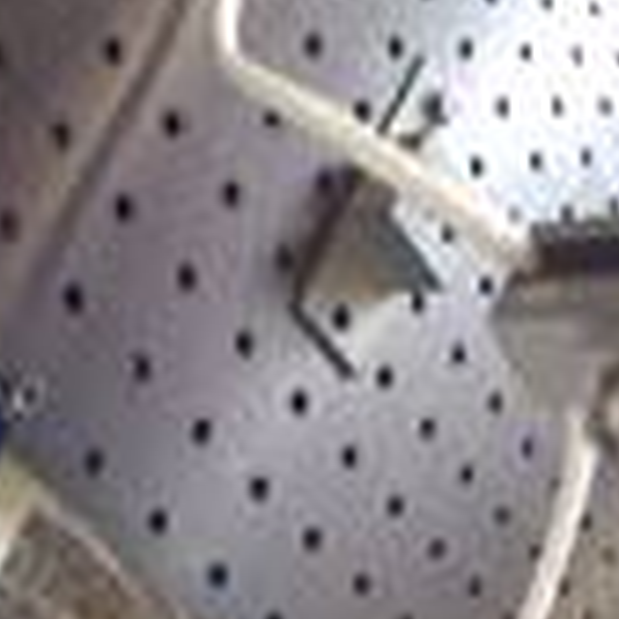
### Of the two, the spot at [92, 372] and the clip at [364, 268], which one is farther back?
clip at [364, 268]

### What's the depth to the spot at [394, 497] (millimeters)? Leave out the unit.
275

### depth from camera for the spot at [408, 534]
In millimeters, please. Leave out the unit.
273

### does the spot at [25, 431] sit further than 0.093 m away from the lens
yes

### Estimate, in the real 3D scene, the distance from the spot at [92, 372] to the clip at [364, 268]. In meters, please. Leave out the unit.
0.094

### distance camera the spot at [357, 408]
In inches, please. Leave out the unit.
10.3

